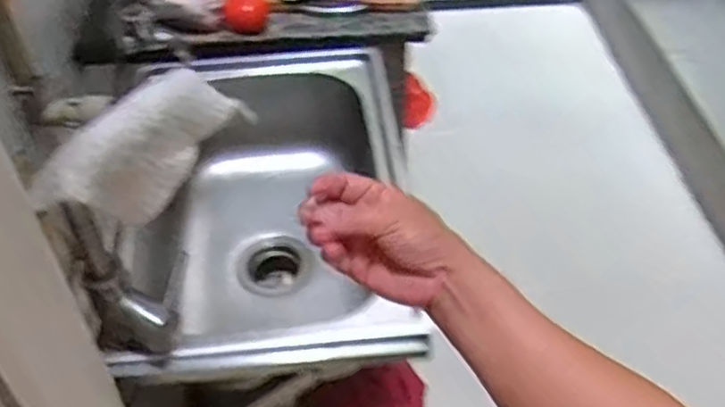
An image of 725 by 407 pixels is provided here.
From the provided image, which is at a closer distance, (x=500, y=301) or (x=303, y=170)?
(x=500, y=301)

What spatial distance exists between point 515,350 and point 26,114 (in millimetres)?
512

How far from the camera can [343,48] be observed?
43.46 inches

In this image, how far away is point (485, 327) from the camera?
1.585 feet

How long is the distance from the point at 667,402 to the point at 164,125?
0.463 m

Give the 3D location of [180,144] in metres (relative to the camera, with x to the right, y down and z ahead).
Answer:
(-0.171, -0.056, 0.672)

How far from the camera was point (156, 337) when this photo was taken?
697 millimetres

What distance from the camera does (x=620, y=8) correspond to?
227.9cm

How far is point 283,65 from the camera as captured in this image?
3.625 feet

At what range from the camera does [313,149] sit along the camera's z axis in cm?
111.6

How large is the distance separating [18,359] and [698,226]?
70.84 inches

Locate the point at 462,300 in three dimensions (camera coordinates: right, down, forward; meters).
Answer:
(0.069, 0.067, 0.495)

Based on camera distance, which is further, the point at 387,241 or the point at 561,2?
the point at 561,2

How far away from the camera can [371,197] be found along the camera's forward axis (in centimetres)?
51.7

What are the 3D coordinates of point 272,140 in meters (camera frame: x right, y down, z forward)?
(-0.142, -0.099, 1.123)

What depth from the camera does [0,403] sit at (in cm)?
61.2

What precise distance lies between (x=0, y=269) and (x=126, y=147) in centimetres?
15.4

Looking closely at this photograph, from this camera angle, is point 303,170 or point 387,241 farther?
point 303,170

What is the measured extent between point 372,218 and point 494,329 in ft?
0.368

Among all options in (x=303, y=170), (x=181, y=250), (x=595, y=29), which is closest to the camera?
(x=181, y=250)

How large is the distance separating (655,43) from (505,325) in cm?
189.2

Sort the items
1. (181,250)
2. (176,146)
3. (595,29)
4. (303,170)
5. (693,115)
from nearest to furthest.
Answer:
(176,146) < (181,250) < (303,170) < (693,115) < (595,29)

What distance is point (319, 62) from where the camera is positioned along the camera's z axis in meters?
1.093
